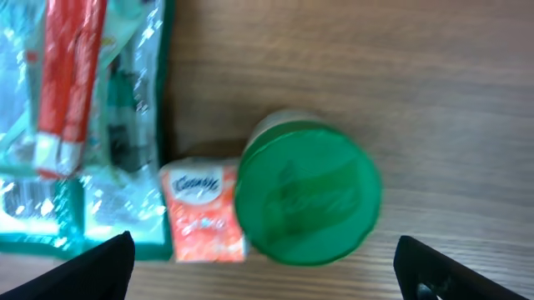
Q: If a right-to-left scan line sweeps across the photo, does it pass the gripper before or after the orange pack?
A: Before.
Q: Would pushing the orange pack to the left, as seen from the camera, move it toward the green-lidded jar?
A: No.
